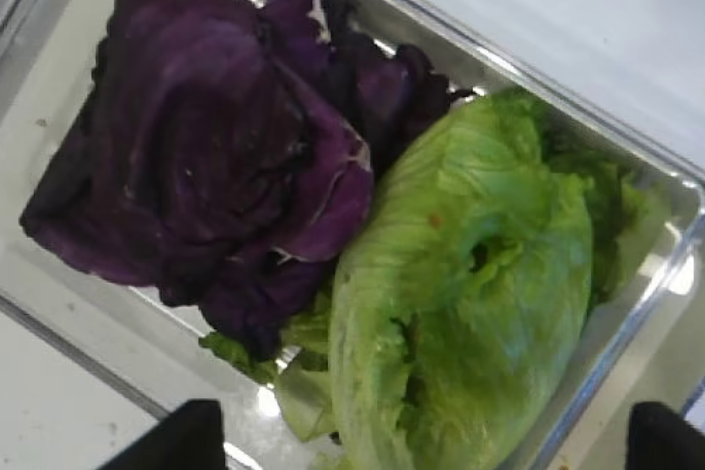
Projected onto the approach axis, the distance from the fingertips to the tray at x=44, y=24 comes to 0.160 meters.
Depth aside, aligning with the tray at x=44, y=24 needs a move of 0.133 meters left and 0.063 meters up.
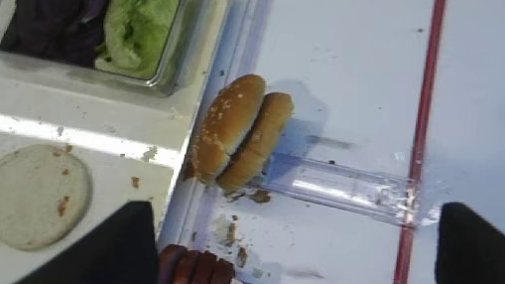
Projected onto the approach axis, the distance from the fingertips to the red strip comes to 0.210 meters.
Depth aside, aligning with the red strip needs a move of 0.084 meters right and 0.192 meters down.
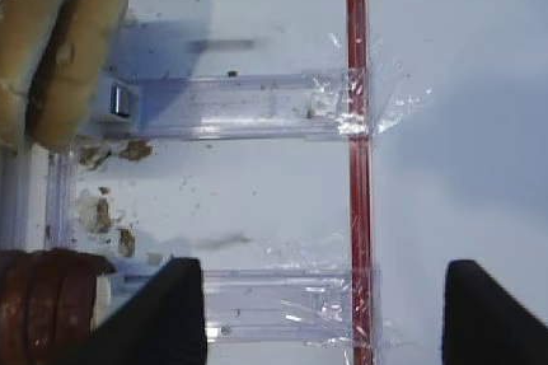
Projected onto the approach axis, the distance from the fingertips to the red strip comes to 0.155 meters.
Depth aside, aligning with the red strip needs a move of 0.022 meters right and 0.150 meters down.
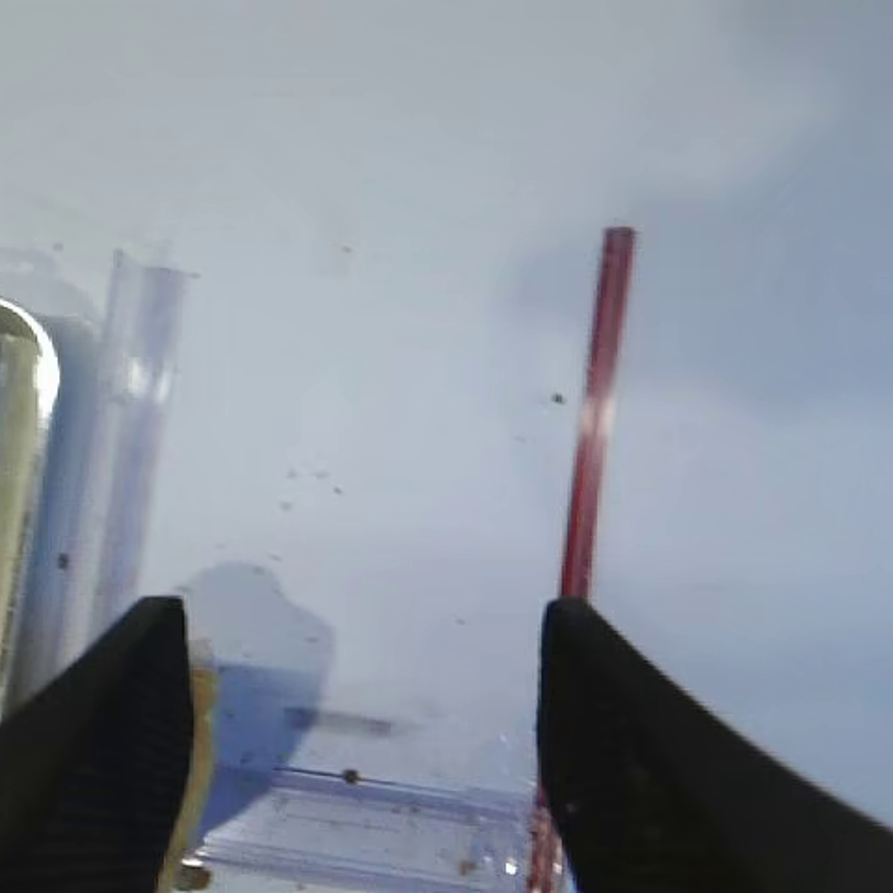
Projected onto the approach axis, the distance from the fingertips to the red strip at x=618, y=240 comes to 0.231 meters.
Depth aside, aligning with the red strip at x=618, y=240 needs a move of 0.093 meters right and 0.013 meters up.
